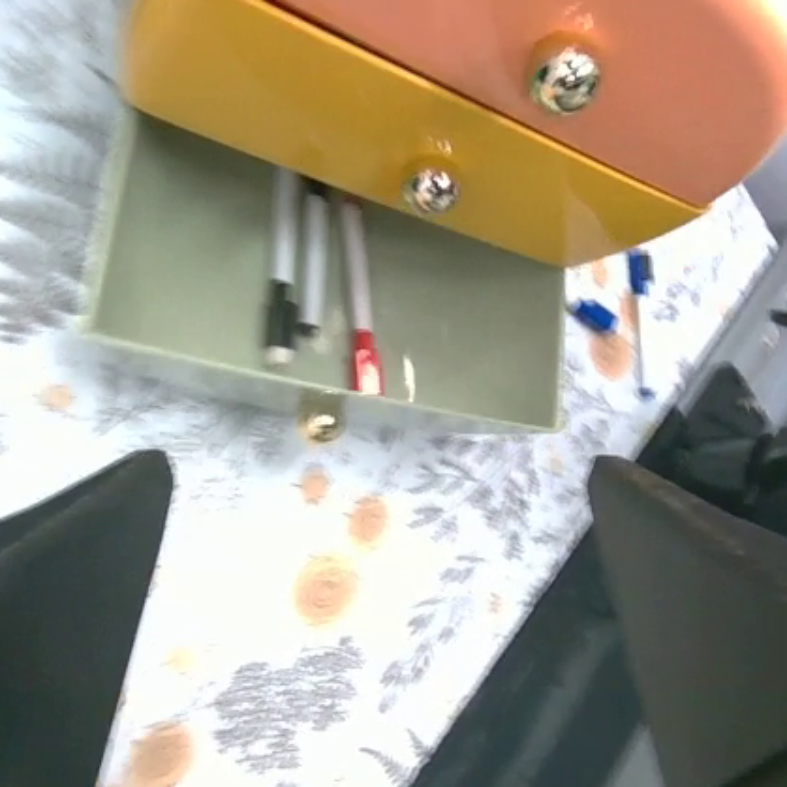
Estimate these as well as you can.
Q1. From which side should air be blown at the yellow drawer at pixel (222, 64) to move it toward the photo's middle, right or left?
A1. Left.

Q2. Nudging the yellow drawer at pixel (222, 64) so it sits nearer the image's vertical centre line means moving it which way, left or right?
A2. Right.

